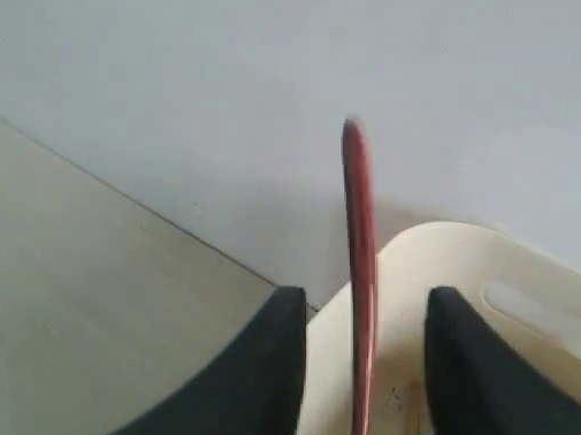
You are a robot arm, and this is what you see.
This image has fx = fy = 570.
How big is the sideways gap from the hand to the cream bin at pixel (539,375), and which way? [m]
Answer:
I'd say 0.024 m to the right.
